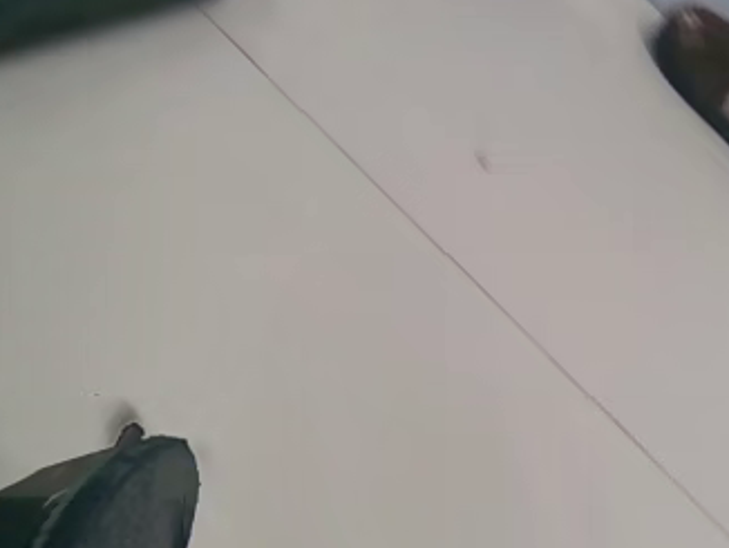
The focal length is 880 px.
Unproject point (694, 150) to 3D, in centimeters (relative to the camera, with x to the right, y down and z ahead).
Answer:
(20.5, -7.7, 53.8)

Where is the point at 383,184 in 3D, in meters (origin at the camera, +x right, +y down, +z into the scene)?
(0.008, -0.035, 0.350)

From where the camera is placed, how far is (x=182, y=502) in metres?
0.10

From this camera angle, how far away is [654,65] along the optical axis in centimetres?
58.4

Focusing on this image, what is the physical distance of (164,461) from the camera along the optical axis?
0.312ft

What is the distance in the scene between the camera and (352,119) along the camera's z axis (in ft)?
1.20

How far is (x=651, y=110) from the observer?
1.773ft

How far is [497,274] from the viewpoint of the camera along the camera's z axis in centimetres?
35.2

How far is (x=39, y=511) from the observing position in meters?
0.07

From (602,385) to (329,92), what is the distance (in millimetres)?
163

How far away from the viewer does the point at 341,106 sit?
0.37 meters

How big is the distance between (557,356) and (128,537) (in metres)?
0.28

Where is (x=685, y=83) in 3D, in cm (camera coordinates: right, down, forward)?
(21.1, -12.5, 57.3)

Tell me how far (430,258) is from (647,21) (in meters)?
0.38

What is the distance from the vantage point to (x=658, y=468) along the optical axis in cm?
32.9

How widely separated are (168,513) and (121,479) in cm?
1.5
